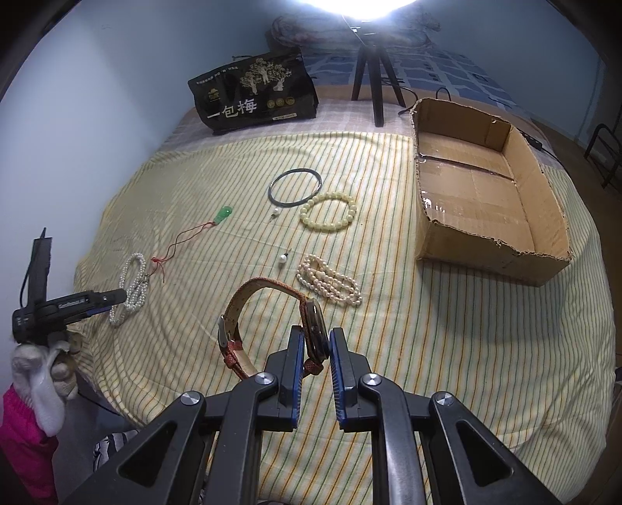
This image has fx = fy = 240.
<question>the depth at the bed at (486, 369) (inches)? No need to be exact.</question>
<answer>6 inches or so.</answer>
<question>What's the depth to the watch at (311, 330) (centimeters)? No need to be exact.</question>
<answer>The depth is 11 centimeters.</answer>
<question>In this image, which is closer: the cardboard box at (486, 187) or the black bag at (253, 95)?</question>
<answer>The cardboard box, I think.</answer>
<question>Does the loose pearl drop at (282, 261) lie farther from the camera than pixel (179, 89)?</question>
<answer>No.</answer>
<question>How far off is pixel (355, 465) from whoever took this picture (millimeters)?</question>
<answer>146 millimeters.</answer>
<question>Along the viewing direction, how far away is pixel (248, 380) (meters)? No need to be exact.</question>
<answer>That's 0.07 meters.</answer>
